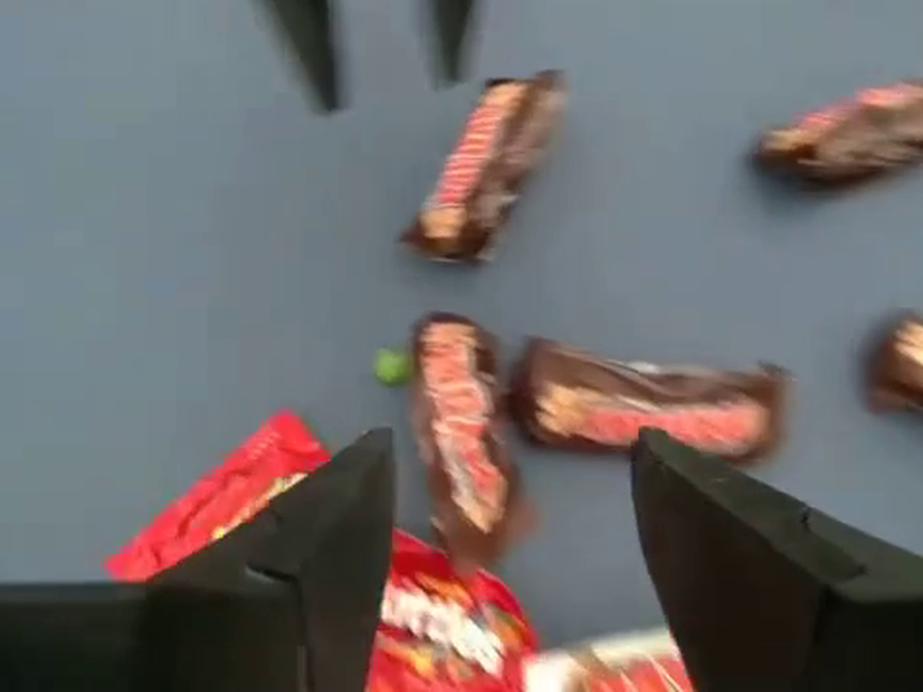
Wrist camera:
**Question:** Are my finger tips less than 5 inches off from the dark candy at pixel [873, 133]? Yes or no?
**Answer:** no

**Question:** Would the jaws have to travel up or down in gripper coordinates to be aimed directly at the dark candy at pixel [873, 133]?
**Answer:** up

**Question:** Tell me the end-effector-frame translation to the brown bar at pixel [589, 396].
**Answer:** right: 1.4 inches / down: 1.4 inches / forward: 3.9 inches

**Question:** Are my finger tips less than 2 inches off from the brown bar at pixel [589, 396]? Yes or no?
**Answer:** no

